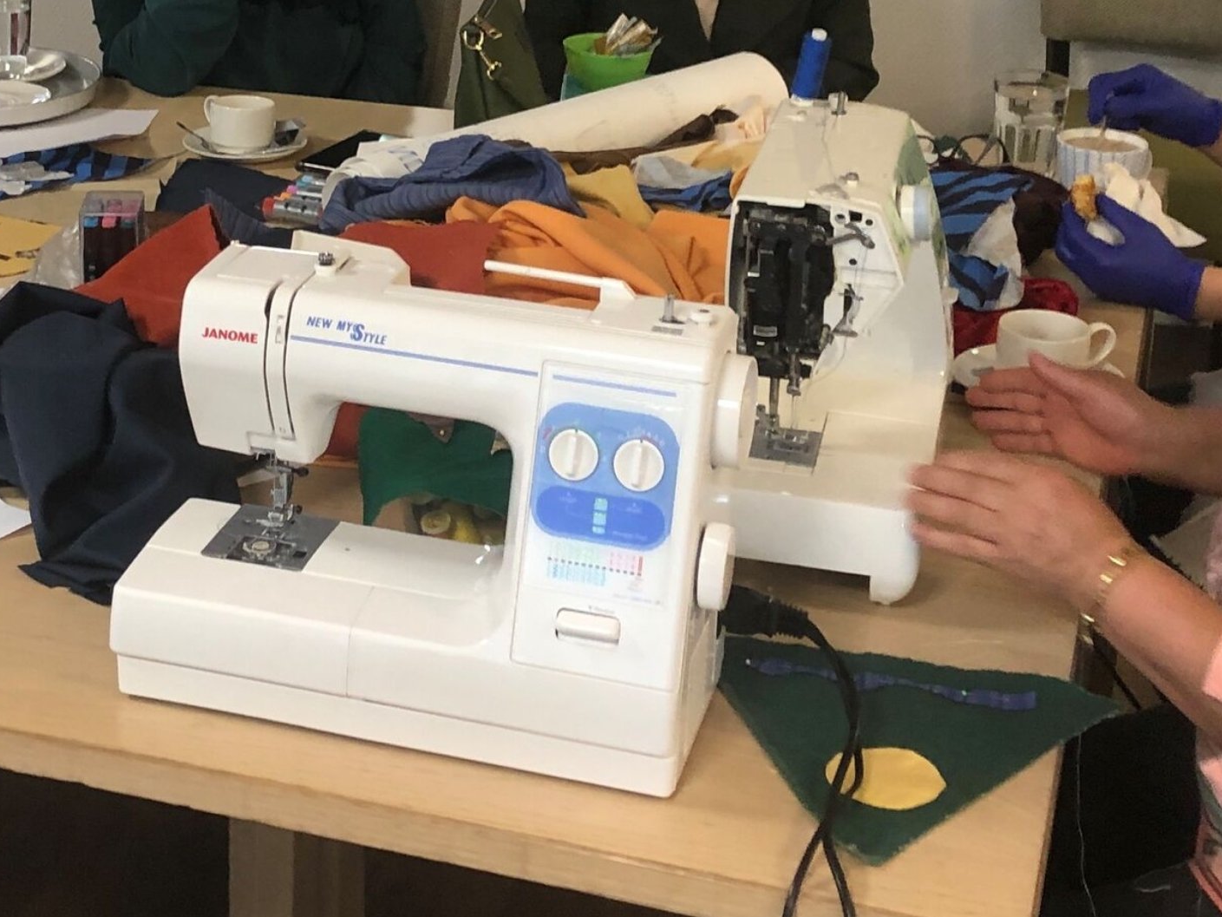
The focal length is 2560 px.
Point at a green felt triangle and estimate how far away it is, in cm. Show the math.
Position in the image: (898, 723)
Edge pixels: (732, 706), (1109, 715)
Span in the image = sqrt((1109 - 732)^2 + (715 - 706)^2) = 377 px
Real span ≈ 25.0 cm
Distance = focal length * real span / span in the image = 2560 * 25.0 / 377 = 169.8 cm
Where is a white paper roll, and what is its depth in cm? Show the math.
Position in the image: (604, 116)
Edge pixels: (332, 177), (779, 80)
Span in the image = sqrt((779 - 332)^2 + (177 - 80)^2) = 457 px
Real span ≈ 46.0 cm
Distance = focal length * real span / span in the image = 2560 * 46.0 / 457 = 257.7 cm
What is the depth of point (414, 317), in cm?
168.1
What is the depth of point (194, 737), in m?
1.698
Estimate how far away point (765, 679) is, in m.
1.745
